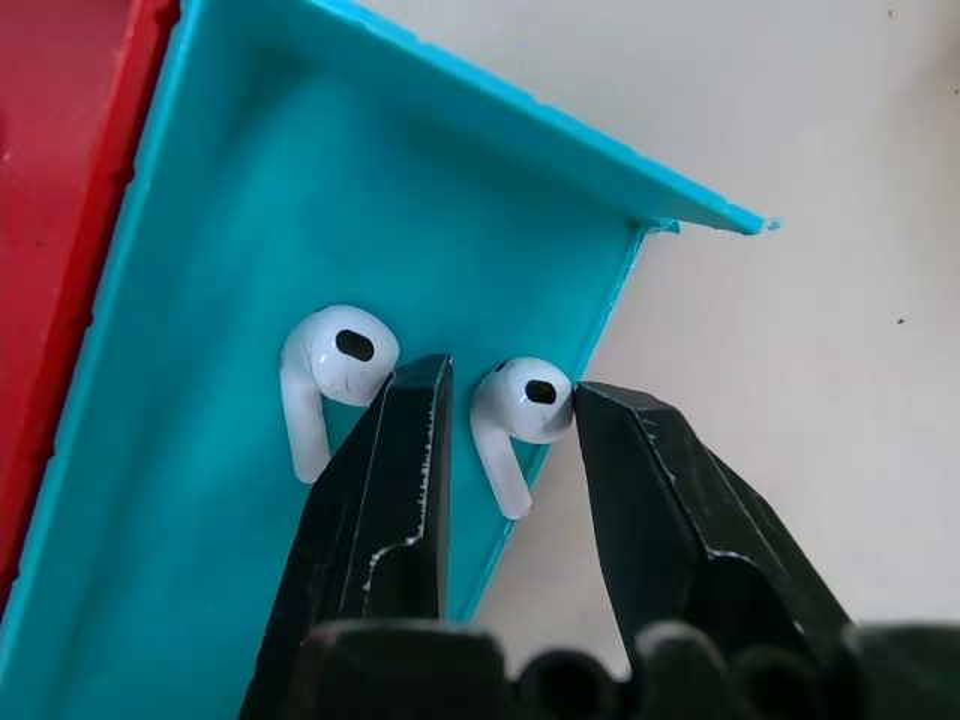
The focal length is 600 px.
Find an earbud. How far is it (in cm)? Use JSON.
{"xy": [341, 353], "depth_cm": 9.2}
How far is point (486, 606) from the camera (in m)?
0.123
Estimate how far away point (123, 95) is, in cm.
6.4
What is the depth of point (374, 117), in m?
0.092
